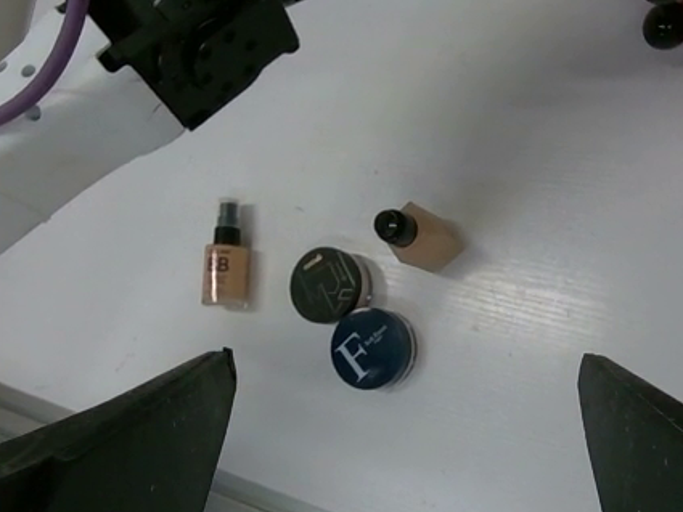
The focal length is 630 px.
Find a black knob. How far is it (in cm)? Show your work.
Pixel: (667, 23)
Endpoints: (666, 4), (666, 48)
Size in pixels = 48 − 4 = 44 px
Physical size ≈ 2.8 cm
Depth = focal length × physical size ÷ size in pixels = 630 × 2.8 ÷ 44 = 40.1 cm
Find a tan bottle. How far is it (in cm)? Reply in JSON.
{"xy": [421, 239], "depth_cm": 43.3}
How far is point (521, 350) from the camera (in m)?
0.460
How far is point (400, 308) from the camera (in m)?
0.502
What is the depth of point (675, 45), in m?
0.416
